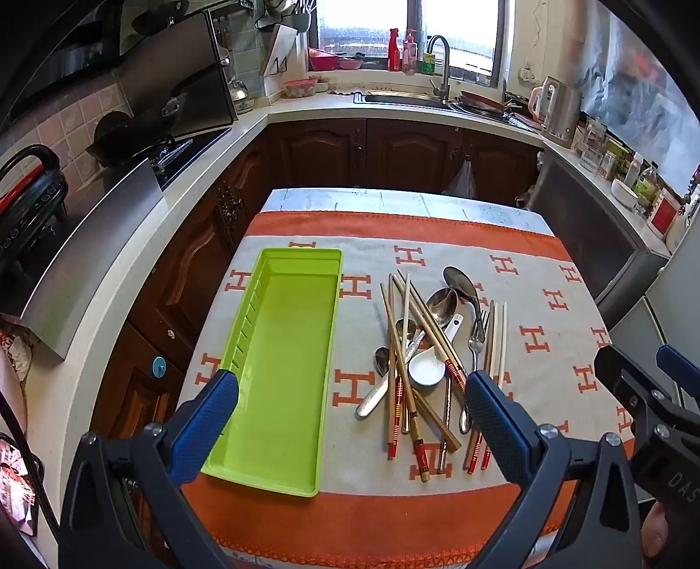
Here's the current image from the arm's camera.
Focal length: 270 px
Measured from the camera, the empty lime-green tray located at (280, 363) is 307mm away.
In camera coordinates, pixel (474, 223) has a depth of 481mm.
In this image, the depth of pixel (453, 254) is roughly 427mm.
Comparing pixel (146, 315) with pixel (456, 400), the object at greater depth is pixel (146, 315).
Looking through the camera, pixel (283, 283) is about 384mm away.
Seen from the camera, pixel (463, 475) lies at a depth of 221mm.
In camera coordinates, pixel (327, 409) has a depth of 274mm.
